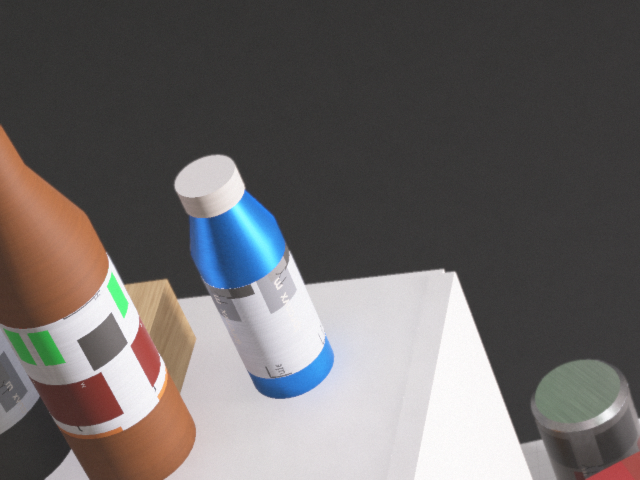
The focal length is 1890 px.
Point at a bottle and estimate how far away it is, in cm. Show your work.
Position in the image: (253, 281)
Edges: (210, 295), (291, 257)
Apparent span = √((291 - 210)² + (295 - 257)²) = 89 px
Physical span ≈ 4.3 cm
Depth = focal length × physical span / apparent span = 1890 × 4.3 / 89 = 91.3 cm
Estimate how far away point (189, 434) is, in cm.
93.9
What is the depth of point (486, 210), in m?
2.77
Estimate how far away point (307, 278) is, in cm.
278.7
